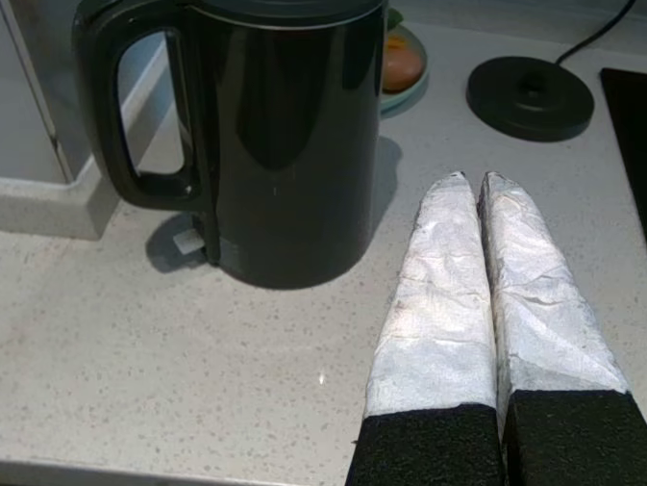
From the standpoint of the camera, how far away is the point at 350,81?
0.36 metres

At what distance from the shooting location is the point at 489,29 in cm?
71.6

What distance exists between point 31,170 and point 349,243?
244 mm

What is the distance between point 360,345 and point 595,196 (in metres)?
0.28

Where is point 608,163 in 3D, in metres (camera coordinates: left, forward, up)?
(-0.283, 0.585, 0.079)

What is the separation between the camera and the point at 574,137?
610mm

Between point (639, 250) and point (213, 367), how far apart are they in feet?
1.19

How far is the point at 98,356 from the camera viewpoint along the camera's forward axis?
17.81 inches

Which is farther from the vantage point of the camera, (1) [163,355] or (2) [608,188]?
(2) [608,188]

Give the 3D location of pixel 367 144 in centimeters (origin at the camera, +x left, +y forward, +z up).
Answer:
(-3.0, 41.4, 6.5)

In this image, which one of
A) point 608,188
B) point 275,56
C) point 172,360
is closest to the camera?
point 275,56

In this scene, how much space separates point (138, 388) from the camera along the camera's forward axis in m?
0.43

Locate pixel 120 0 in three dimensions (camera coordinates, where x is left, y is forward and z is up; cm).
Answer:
(10.0, 32.7, 12.1)

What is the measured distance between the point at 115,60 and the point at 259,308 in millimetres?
205

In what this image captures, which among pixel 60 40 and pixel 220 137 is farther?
pixel 60 40

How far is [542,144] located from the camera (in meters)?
0.60

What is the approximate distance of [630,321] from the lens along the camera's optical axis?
461mm

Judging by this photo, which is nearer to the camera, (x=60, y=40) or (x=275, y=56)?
(x=275, y=56)

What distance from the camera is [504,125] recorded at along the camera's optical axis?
60.5 cm

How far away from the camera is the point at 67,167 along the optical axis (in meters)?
0.50

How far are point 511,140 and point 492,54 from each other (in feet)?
0.50

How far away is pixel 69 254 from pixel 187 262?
0.09 m

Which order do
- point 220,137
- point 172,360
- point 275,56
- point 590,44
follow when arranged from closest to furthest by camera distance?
1. point 275,56
2. point 220,137
3. point 172,360
4. point 590,44
